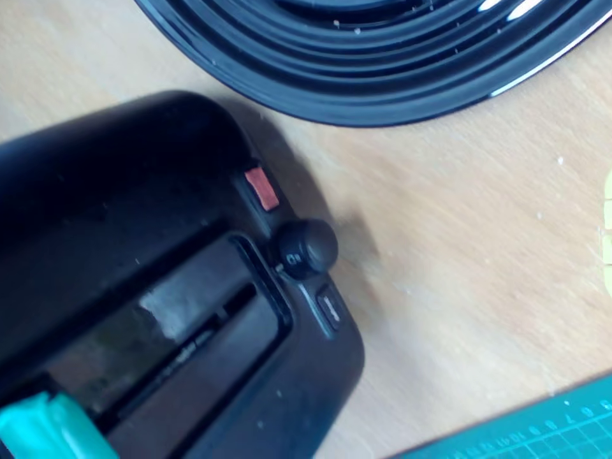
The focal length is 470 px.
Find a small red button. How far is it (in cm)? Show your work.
Location: (262, 189)
Opposite edges: (251, 169), (274, 208)
Apparent span = √((274 - 251)² + (208 - 169)²) = 45 px
True span ≈ 2.7 cm
Depth = focal length × true span / apparent span = 470 × 2.7 / 45 = 28.2 cm
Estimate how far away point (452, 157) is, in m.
0.281
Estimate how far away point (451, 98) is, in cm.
24.5
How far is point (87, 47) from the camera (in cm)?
38.0
